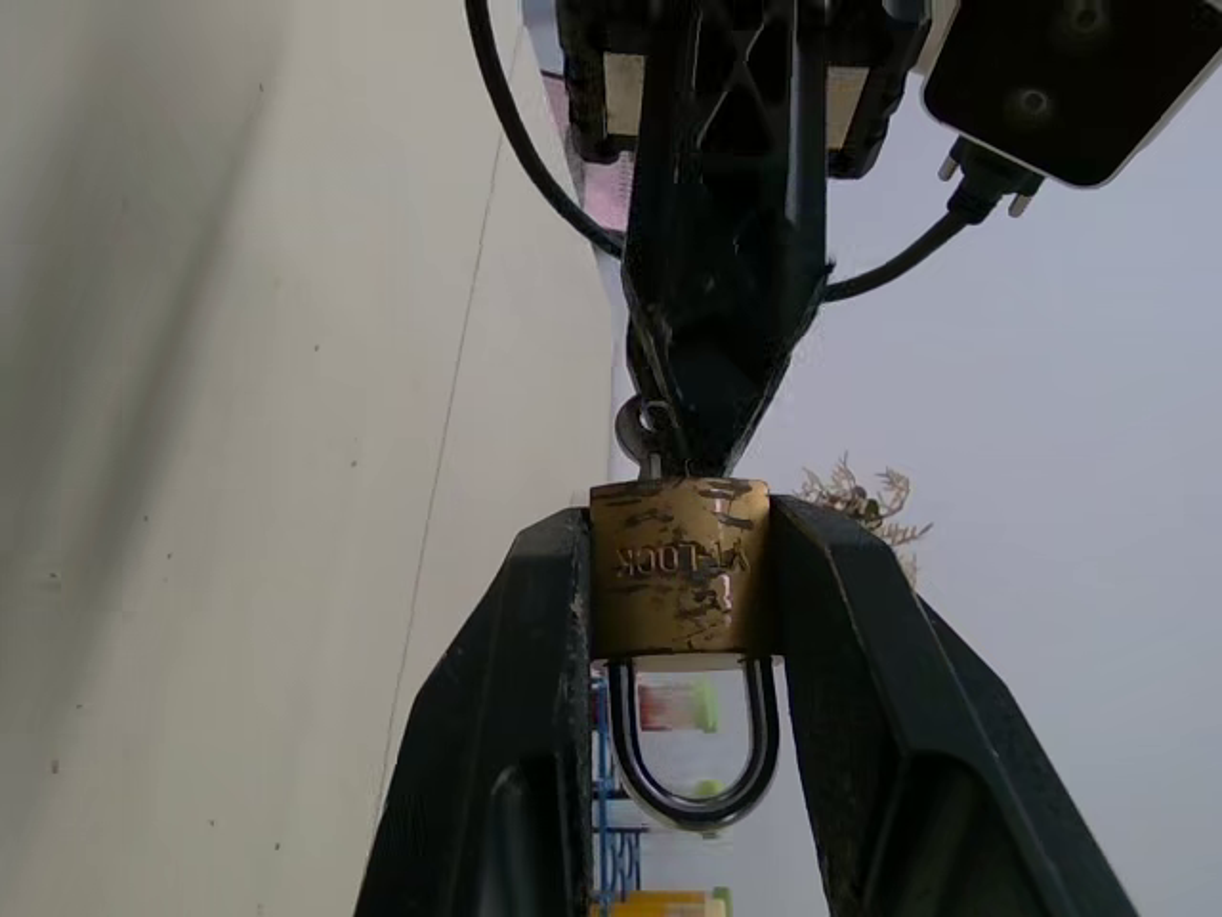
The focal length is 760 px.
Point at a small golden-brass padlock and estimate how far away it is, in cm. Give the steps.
Pixel: (680, 577)
Edge pixels: (681, 480), (683, 652)
Apparent span = sqrt((683 - 681)**2 + (652 - 480)**2) = 172 px
True span ~ 2.1 cm
Depth = focal length * true span / apparent span = 760 * 2.1 / 172 = 9.3 cm
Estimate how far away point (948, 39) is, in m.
0.140
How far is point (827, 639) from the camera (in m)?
0.074
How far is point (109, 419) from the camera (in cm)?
19.0
